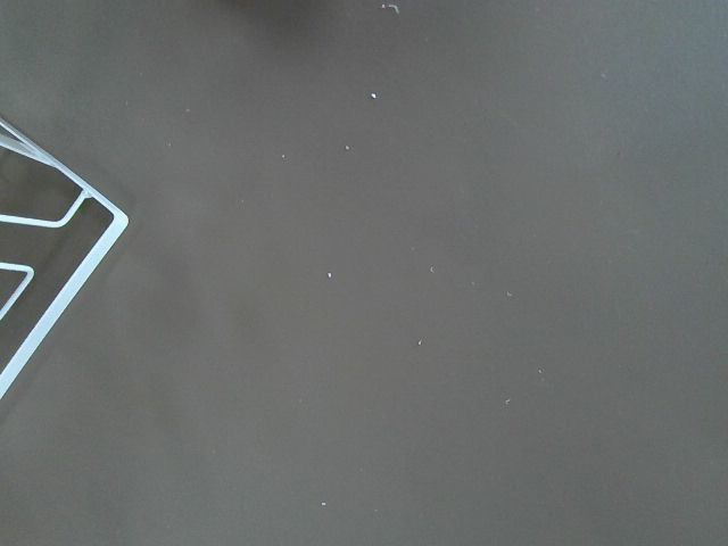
What's the camera depth reading for pixel (532, 476)?
A) 6.8 inches
B) 11.9 inches
B)
How far do you reckon pixel (564, 418) is from pixel (64, 364)?
A) 1.4 inches
B) 2.9 inches
C) 11.9 inches
D) 5.9 inches
C)
What distance separates pixel (564, 418) from the camera?
A) 18.3 inches
B) 11.9 inches
C) 5.0 inches
D) 7.7 inches
B)
Judge whether pixel (647, 337) lies more than 19 inches away from the camera.
A) Yes
B) No
B)
Pixel (64, 364) is how far from the camera?
A) 2.9 inches
B) 12.8 inches
C) 6.1 inches
B)
What's the depth to pixel (451, 418)?
A) 12.1 inches
B) 3.4 inches
C) 6.4 inches
A)
does pixel (452, 451) sit further than 20 inches away from the lens
A) No
B) Yes
A)
Please tell me the depth of pixel (630, 184) as seen from the camera.
A) 18.2 inches
B) 8.0 inches
C) 12.1 inches
D) 27.5 inches
C)
